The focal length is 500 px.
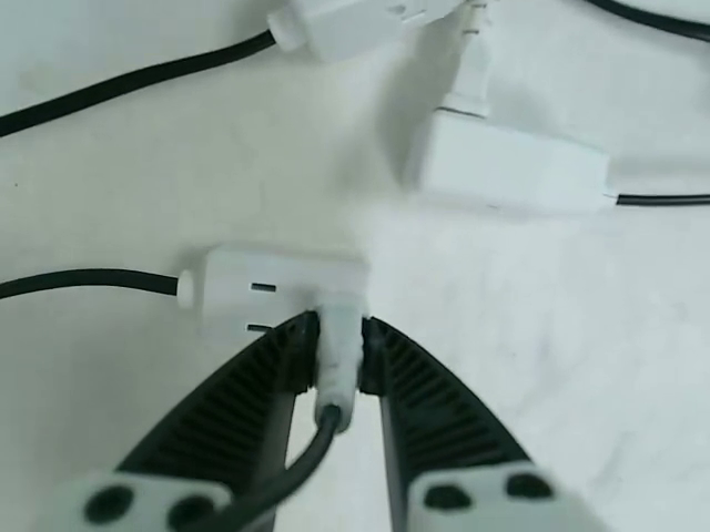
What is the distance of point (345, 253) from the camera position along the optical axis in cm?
15.0

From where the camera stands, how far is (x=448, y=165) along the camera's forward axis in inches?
5.44

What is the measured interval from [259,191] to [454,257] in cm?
6.1

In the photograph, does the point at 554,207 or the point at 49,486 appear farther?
the point at 49,486

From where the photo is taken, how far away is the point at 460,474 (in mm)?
80

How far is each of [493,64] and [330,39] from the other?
45 millimetres

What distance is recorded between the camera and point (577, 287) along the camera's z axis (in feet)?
0.494

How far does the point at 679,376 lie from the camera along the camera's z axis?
15.5cm

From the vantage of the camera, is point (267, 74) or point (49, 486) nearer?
point (267, 74)

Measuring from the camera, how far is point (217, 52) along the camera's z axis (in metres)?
0.139

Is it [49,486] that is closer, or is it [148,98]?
[148,98]

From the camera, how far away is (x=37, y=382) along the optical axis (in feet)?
0.523

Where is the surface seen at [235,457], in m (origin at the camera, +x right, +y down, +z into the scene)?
(-0.019, 0.034, 0.086)

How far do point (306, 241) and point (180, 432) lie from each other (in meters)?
0.072

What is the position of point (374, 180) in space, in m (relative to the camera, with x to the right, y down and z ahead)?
(0.007, -0.023, 0.145)

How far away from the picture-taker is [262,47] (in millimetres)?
138

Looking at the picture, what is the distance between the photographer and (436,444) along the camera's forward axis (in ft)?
0.289

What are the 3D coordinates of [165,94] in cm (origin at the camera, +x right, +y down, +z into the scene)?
(-5.1, -4.6, 14.1)

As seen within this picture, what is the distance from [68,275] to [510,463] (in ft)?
0.439

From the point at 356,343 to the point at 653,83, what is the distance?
106 mm

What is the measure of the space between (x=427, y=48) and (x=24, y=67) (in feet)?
0.367
